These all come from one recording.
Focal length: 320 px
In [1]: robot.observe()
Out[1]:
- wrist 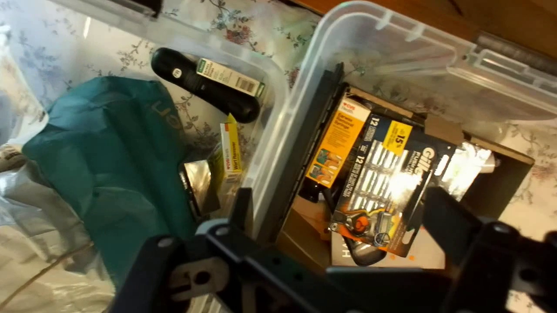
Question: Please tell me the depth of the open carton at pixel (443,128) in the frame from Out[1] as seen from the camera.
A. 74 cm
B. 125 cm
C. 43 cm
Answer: C. 43 cm

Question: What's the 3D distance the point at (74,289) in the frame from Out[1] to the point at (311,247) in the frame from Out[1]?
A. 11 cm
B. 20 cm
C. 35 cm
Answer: C. 35 cm

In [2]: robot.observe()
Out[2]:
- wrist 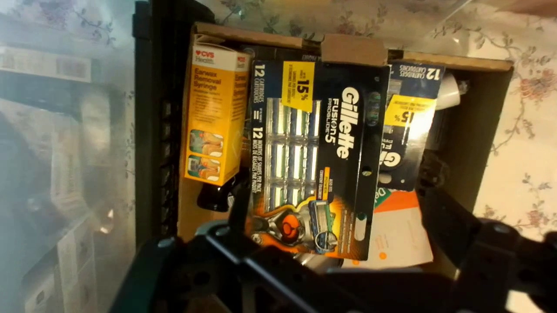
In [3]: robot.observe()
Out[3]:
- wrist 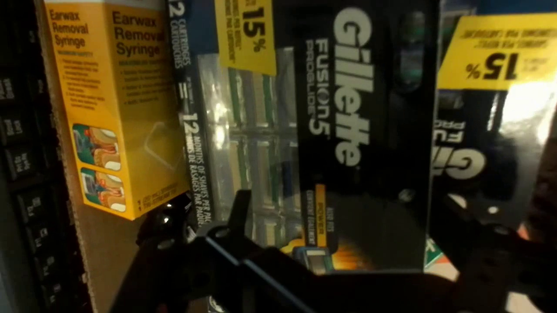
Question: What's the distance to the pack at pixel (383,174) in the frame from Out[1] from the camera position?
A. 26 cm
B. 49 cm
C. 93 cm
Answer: B. 49 cm

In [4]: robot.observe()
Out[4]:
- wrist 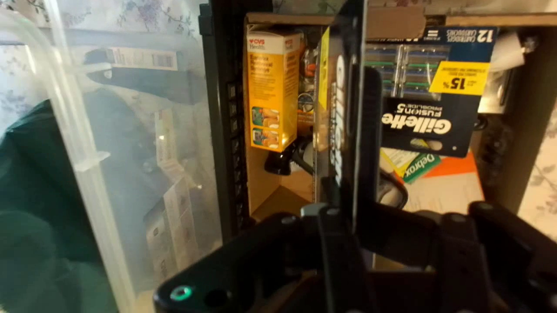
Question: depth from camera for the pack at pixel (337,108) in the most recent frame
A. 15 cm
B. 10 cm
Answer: A. 15 cm

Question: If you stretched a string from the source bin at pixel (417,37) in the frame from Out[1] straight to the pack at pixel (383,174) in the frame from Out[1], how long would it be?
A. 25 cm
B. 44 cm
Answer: A. 25 cm

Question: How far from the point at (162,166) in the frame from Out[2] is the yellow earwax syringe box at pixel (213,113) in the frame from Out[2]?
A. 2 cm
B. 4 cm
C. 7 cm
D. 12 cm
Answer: C. 7 cm

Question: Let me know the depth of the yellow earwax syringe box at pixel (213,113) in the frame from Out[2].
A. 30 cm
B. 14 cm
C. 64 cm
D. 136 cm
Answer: A. 30 cm

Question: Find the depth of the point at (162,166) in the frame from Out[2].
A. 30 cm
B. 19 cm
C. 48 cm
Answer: A. 30 cm

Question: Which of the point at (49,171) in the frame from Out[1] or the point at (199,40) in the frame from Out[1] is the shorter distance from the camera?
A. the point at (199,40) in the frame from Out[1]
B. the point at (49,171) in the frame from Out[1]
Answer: B. the point at (49,171) in the frame from Out[1]

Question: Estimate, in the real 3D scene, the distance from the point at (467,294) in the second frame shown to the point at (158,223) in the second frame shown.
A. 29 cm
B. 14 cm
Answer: A. 29 cm

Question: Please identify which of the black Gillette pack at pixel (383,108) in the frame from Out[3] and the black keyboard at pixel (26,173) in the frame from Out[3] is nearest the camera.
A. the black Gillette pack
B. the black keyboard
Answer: A. the black Gillette pack

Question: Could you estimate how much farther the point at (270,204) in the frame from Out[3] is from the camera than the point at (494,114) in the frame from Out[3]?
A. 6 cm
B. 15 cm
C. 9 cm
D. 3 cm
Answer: D. 3 cm

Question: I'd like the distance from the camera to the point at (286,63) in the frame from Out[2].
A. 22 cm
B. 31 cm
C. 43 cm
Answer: B. 31 cm

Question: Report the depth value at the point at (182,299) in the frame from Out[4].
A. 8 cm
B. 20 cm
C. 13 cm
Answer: A. 8 cm

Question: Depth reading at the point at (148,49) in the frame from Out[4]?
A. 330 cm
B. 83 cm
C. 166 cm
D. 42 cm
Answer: D. 42 cm

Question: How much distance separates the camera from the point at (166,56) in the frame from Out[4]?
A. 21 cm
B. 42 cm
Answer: B. 42 cm

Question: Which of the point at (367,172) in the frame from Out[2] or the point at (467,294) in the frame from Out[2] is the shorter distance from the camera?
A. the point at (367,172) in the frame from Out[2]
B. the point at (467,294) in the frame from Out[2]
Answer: B. the point at (467,294) in the frame from Out[2]

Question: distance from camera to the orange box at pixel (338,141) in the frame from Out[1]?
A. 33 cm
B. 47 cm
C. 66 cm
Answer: B. 47 cm

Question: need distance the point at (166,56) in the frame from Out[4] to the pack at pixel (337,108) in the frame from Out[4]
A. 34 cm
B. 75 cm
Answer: A. 34 cm

